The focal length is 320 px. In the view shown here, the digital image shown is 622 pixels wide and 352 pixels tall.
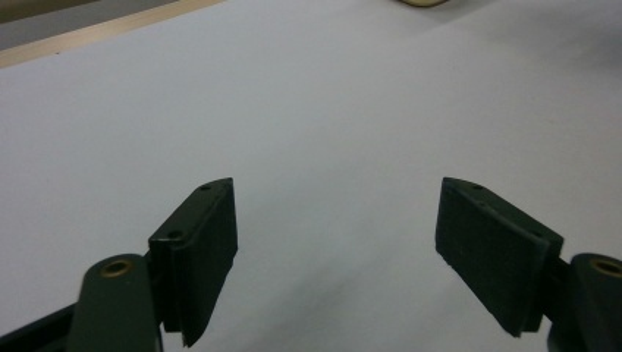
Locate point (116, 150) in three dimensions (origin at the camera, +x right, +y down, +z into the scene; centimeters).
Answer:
(-12.2, -1.6, 19.9)

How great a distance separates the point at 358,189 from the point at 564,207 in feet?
0.34

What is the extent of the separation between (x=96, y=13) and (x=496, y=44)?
1722 mm

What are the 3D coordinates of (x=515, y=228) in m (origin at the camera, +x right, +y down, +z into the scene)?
(0.046, 0.012, 0.071)

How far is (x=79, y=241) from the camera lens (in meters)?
0.16

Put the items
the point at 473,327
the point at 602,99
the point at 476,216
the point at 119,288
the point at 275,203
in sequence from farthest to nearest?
the point at 602,99 > the point at 275,203 > the point at 473,327 > the point at 476,216 > the point at 119,288

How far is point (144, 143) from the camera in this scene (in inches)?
7.98

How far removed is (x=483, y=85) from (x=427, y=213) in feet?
0.42

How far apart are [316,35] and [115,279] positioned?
0.28m

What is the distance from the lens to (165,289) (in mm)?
68

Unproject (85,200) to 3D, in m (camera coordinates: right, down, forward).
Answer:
(-0.124, 0.013, 0.173)

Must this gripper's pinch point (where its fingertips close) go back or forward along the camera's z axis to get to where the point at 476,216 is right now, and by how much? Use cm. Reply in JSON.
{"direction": "back", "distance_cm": 3.1}

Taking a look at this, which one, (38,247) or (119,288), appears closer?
(119,288)

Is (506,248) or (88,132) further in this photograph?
(88,132)

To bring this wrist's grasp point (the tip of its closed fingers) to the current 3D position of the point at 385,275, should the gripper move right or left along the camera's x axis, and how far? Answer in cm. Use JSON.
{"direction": "right", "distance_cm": 2.3}

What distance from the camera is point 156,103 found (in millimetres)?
229

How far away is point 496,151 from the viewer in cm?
19.0

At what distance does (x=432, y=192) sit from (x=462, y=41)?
177 millimetres

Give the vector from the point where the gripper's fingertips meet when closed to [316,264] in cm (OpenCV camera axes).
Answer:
(-0.7, 3.3, 3.2)

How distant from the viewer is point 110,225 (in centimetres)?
16.2

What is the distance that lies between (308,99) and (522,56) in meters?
0.18

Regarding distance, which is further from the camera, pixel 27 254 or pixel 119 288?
pixel 27 254

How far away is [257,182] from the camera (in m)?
0.18

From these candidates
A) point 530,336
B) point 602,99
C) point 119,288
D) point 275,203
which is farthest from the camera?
point 602,99

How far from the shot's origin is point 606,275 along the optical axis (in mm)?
61

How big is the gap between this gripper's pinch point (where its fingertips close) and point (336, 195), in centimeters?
5.8

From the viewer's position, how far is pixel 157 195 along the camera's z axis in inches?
6.86
